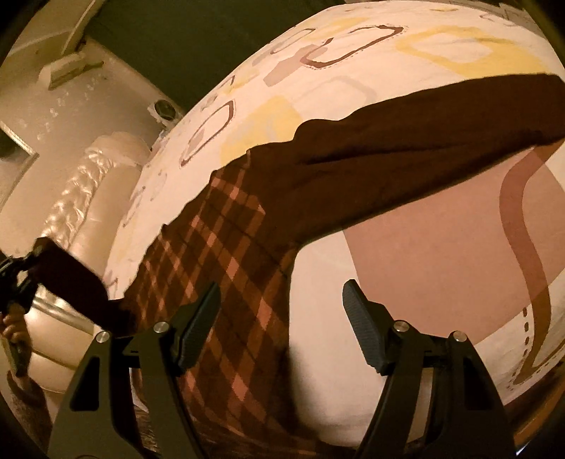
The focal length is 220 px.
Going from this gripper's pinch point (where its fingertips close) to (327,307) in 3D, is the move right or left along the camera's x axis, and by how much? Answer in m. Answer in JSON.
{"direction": "right", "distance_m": 0.030}

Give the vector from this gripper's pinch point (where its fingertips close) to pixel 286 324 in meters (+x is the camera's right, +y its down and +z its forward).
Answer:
(0.003, 0.035, 0.019)

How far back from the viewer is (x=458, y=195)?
0.108m

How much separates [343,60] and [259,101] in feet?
0.673

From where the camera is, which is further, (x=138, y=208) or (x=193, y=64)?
(x=193, y=64)

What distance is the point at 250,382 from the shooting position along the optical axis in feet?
0.443

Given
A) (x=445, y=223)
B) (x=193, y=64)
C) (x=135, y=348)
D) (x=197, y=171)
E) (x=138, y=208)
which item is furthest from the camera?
(x=193, y=64)

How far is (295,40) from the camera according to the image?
61.3 cm

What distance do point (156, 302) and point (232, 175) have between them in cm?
23.1

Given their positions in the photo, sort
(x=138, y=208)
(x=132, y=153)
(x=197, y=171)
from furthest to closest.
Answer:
1. (x=132, y=153)
2. (x=138, y=208)
3. (x=197, y=171)

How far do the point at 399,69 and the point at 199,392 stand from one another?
440 mm

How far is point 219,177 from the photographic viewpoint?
32.2 centimetres

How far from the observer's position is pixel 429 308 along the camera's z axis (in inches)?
3.74

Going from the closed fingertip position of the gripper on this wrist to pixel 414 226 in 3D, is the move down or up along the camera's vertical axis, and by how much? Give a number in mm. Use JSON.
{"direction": "up", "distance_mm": 36}

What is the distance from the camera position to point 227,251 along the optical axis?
23.0 cm

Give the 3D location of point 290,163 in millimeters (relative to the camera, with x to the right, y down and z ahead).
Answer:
(9, -67, 224)

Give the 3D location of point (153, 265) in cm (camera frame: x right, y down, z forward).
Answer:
(-24.5, 7.5, 35.8)

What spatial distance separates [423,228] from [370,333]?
3.27 inches

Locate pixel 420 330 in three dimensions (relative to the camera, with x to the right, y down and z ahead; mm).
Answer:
(77, 58, 93)

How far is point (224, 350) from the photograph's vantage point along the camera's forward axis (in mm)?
166

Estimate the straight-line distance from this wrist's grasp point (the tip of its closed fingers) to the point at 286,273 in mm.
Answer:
41

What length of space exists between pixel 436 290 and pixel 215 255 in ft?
0.715

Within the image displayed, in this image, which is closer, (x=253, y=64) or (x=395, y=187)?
(x=395, y=187)

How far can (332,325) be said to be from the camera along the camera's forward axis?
12.8cm

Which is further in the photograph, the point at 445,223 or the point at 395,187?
the point at 395,187

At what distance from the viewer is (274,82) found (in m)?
0.433

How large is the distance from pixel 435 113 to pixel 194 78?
2840 mm
